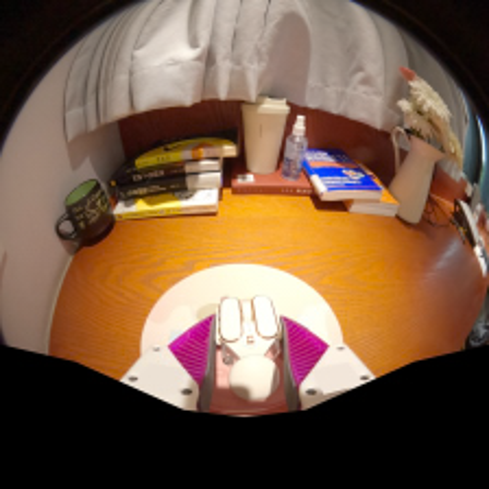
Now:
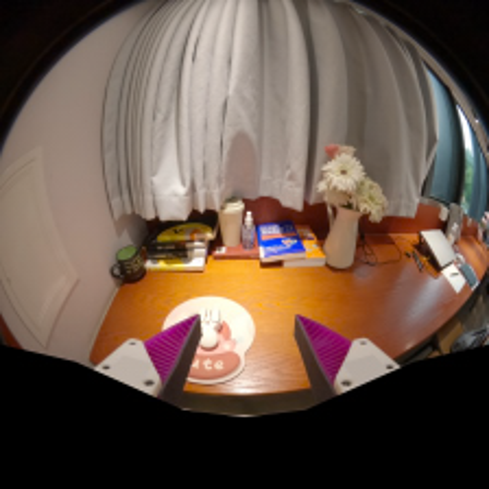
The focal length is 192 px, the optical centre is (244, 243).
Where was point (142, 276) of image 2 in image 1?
[109, 230]
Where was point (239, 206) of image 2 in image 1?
[283, 105]
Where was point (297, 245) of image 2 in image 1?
[367, 181]
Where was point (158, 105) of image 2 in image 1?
out of view
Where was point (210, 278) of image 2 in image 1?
[231, 226]
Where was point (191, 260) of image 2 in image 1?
[193, 195]
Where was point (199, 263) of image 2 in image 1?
[209, 198]
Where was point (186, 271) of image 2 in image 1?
[185, 215]
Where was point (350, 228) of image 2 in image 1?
[428, 171]
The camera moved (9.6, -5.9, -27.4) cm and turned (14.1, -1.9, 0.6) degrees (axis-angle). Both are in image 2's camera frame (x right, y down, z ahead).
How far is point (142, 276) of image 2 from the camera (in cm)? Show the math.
Same point in image 1: (109, 230)
Lens distortion: too large to triangulate
Depth ≈ 57.2 cm
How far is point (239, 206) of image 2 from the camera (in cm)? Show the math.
Same point in image 1: (283, 105)
Lens distortion: too large to triangulate
Depth ≈ 59.5 cm
